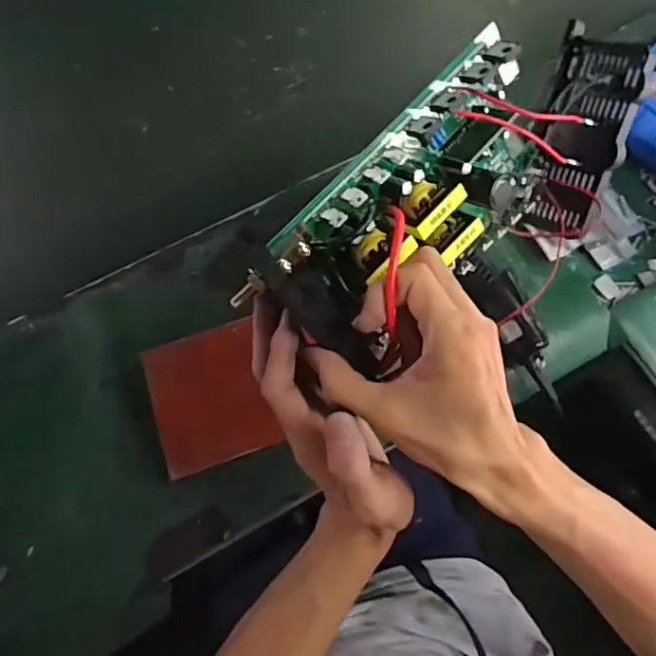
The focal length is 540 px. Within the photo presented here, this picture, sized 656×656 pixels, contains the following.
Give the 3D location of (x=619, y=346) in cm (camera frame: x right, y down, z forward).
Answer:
(27.9, 1.5, 53.4)

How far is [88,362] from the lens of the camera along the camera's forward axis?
20.22 inches

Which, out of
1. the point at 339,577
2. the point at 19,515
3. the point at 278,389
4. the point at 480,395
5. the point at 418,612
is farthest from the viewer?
the point at 418,612

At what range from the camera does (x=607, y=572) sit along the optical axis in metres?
0.317

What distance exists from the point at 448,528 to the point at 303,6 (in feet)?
4.434

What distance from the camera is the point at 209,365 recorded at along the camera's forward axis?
19.99 inches

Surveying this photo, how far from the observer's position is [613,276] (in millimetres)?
557

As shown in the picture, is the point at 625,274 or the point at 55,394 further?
the point at 625,274

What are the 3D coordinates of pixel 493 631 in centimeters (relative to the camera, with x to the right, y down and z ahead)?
(14.6, 26.7, 52.3)

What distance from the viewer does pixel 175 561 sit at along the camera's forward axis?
48.2cm

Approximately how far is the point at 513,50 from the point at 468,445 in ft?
0.771

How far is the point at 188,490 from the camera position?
1.680 ft

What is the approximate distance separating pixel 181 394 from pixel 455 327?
0.990 feet

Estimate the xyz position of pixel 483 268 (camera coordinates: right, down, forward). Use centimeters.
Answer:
(14.7, -5.8, 51.6)

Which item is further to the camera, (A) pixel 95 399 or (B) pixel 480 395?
(A) pixel 95 399

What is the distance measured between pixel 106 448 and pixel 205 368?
0.115 meters

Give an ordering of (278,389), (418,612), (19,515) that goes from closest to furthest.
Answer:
(278,389)
(19,515)
(418,612)

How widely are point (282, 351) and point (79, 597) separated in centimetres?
31.7

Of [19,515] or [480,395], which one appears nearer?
[480,395]

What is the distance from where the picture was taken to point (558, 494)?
0.307 meters

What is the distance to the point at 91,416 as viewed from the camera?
0.506 metres

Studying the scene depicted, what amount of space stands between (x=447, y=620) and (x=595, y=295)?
1.101 ft

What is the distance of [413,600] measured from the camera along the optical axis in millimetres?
551
